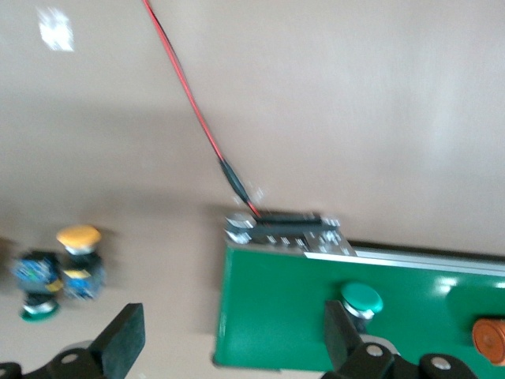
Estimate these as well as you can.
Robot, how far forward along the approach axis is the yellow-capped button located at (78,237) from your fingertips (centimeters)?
17.3 centimeters or so.

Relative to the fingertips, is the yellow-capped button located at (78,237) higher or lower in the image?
In the image, the yellow-capped button located at (78,237) appears higher than the fingertips.

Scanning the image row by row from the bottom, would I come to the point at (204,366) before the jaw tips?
Yes.

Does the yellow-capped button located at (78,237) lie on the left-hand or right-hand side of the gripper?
Easy: left.

